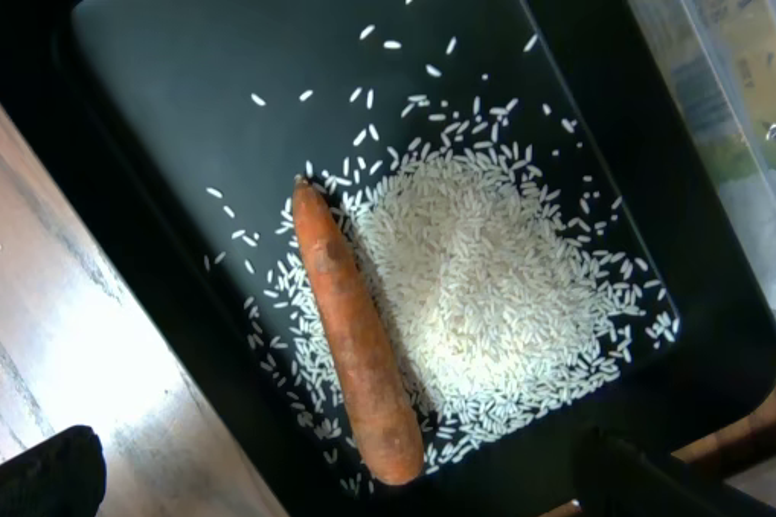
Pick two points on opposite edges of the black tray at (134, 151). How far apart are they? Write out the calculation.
Real span ≈ 18.8 cm
Opposite edges: (144, 306), (652, 64)
Span in pixels = √((652 - 144)² + (306 - 64)²) = 563 px
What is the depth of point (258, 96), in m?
0.198
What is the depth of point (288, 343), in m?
0.221
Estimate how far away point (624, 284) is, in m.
0.208
